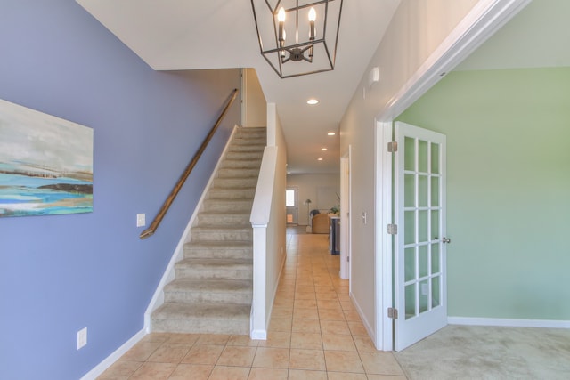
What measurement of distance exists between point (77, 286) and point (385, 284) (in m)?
2.29

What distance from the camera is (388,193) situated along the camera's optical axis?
2201 mm

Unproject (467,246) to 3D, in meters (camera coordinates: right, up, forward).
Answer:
(1.90, -0.59, 2.71)

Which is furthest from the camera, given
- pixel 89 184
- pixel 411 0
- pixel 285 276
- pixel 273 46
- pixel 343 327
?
pixel 285 276

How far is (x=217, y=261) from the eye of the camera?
303cm

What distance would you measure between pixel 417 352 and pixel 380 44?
253 centimetres

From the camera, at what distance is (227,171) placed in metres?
4.41

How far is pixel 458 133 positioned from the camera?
2725 millimetres

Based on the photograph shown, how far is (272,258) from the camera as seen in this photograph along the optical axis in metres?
3.19

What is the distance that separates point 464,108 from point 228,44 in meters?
2.43

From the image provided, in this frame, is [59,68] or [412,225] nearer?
[59,68]

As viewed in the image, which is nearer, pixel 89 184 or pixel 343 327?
pixel 89 184

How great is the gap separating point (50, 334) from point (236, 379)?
1.20 m

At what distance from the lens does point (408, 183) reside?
239 centimetres

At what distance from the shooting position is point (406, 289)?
7.56ft

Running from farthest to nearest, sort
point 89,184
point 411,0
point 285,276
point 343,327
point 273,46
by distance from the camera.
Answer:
point 285,276 > point 343,327 > point 273,46 > point 89,184 > point 411,0

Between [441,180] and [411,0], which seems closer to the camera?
[411,0]

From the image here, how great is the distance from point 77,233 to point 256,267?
1371mm

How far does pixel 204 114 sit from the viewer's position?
3883 mm

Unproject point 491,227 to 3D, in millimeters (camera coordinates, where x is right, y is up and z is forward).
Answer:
(2134, -387, 2688)

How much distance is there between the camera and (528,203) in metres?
2.64

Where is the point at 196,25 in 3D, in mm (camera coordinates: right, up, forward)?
(-642, 1194, 1882)

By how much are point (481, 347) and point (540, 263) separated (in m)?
1.12
